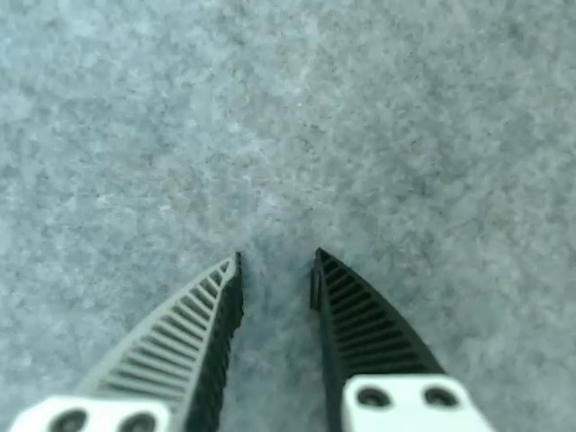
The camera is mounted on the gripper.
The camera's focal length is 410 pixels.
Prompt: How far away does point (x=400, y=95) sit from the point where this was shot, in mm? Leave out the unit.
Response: 139

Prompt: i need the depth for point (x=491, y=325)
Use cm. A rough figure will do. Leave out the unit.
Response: 15

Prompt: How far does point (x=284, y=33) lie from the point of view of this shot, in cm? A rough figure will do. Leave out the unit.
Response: 13

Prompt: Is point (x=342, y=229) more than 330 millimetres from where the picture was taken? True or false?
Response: False

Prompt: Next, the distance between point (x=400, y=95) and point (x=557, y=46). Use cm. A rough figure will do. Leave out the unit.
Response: 6

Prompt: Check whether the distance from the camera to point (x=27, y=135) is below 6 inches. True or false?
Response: True

